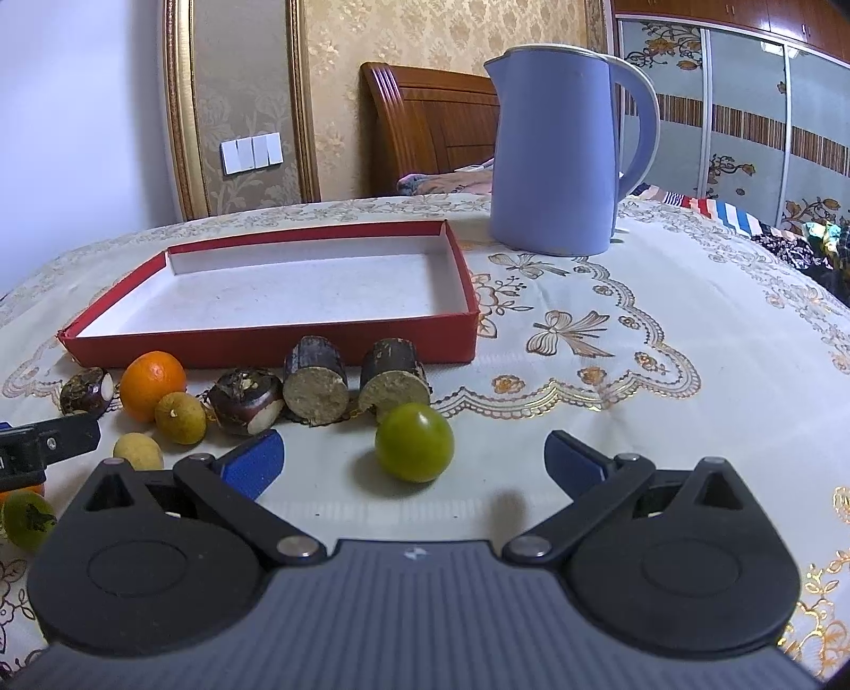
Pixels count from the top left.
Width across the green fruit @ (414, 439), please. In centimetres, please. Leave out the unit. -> 3.3
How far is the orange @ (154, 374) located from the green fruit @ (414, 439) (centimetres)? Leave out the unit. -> 14.7
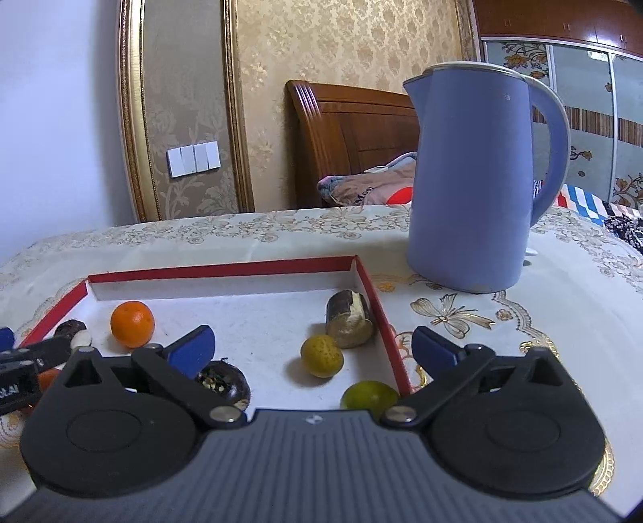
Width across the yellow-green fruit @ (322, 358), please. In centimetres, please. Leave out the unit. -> 2.6
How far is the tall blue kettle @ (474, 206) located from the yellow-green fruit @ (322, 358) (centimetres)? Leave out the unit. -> 19.7
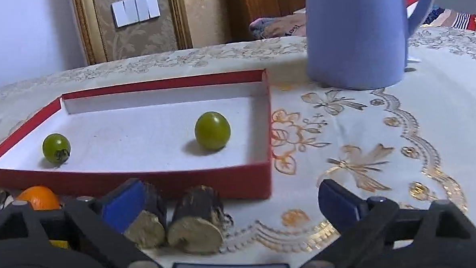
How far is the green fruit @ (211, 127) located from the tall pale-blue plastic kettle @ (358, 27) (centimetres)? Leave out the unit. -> 21.9
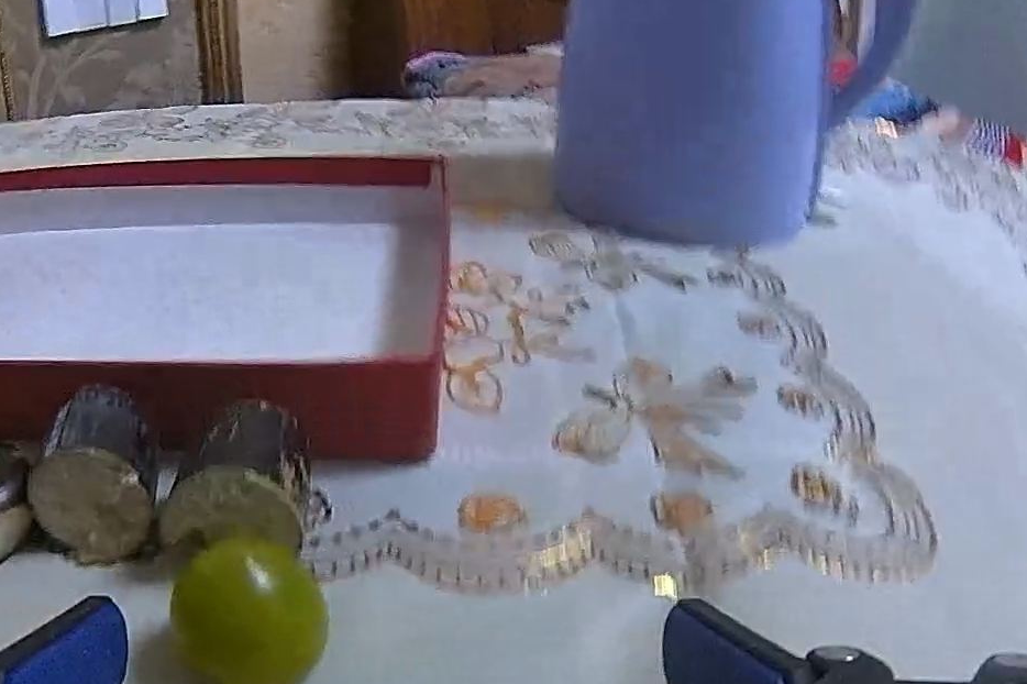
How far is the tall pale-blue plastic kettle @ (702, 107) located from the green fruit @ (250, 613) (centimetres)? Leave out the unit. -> 32.0
